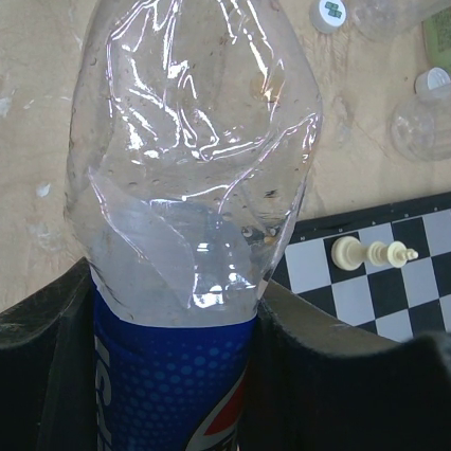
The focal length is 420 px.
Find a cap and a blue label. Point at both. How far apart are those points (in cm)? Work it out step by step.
Cap: pixel (326, 14), depth ≈ 35.3 cm
Blue label: pixel (168, 382), depth ≈ 8.4 cm
Gap across the image ≈ 23.9 cm
Depth gap = 35.3 − 8.4 = 26.9 cm
Total distance = √(gap across the image² + depth gap²) = √(23.9² + 26.9²) = 36.0 cm
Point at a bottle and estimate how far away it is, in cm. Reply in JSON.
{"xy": [197, 111], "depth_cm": 7.2}
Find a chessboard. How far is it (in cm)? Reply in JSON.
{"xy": [446, 291], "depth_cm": 35.5}
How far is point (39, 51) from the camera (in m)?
0.281
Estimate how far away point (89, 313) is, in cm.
10.1
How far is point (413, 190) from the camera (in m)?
0.381
